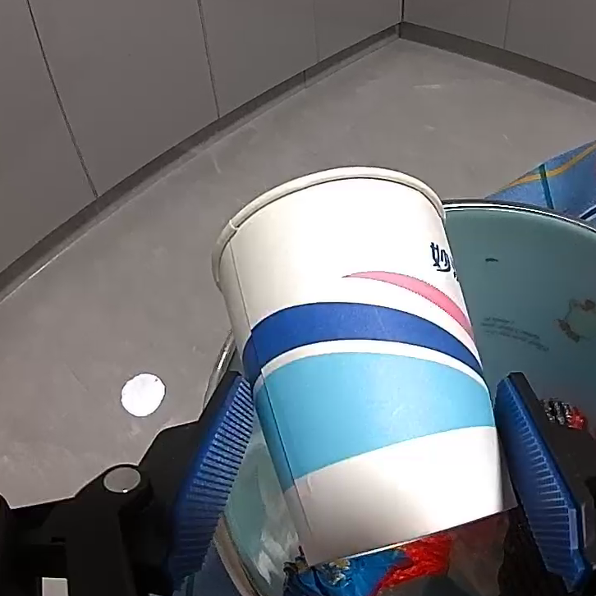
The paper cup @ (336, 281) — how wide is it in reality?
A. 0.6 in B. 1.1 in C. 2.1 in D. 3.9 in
C
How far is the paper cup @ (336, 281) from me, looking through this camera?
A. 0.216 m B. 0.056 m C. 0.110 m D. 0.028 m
C
